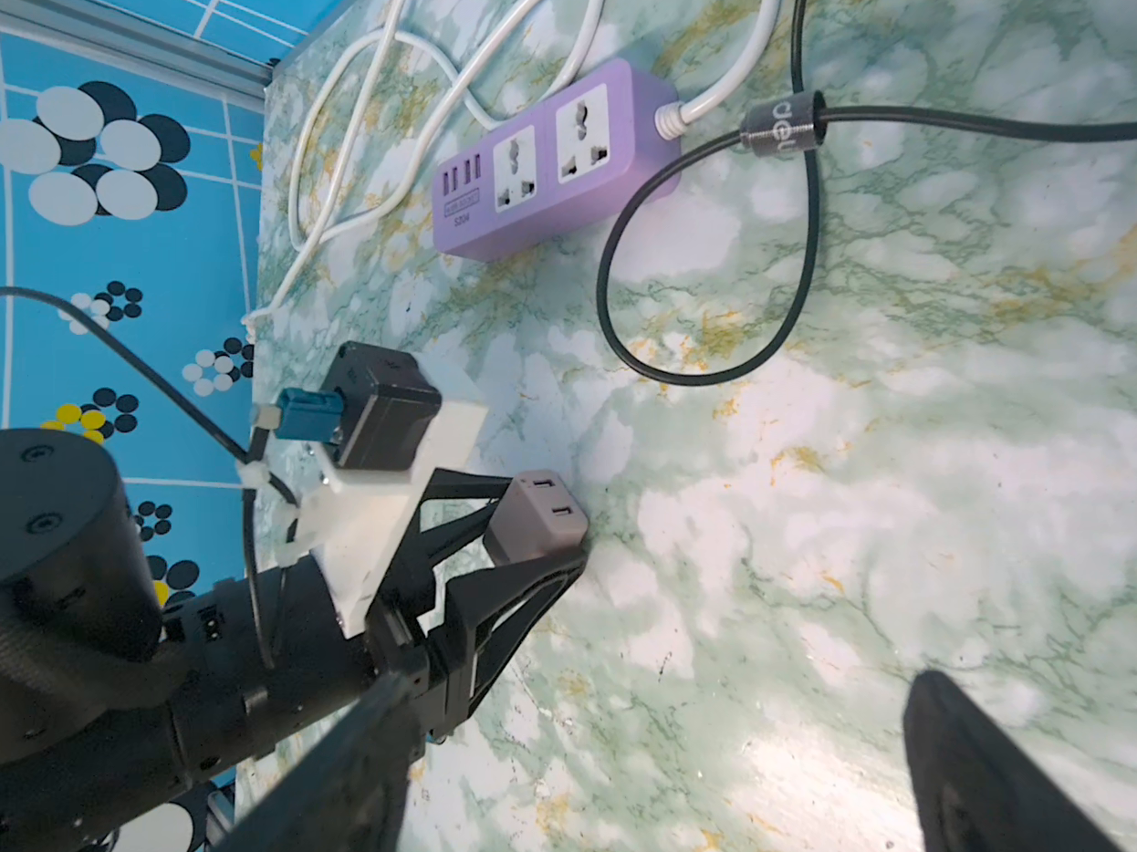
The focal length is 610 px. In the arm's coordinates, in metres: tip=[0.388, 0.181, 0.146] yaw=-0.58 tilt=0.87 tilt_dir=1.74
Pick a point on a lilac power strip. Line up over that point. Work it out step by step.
Lilac power strip: pixel (548, 164)
Going straight down, the gripper lands at: (912, 571)
Error right in the image ≈ -0.146 m
Error up in the image ≈ 0.160 m
Image right, in the arm's axes = (cos(yaw), sin(yaw)) = (cos(-0.58), sin(-0.58)) = (0.836, -0.548)
Image up, in the arm's axes = (-sin(yaw), cos(yaw)) = (0.548, 0.836)
Move = error right * image right + error up * image up = -0.146 * (0.836, -0.548) + 0.160 * (0.548, 0.836) = (-0.034, 0.214) m
Target = tip + move = (0.388, 0.181) + (-0.034, 0.214) = (0.354, 0.395) m
Length of the move = sqrt((-0.034)^2 + 0.214^2) = 0.217 m
Lined up already (within 0.02 m)? 0.217 >= 0.02, so no
